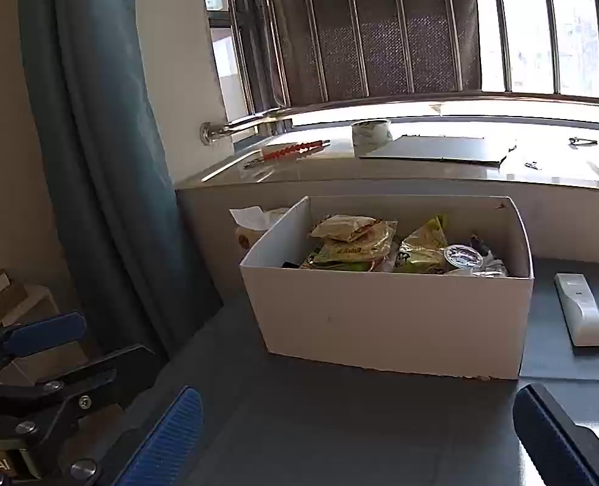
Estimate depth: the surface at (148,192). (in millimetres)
It's roughly 717 mm from the lens.

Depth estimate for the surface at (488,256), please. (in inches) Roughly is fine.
Somewhere near 16 in.

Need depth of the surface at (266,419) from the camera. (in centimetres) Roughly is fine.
34 cm.

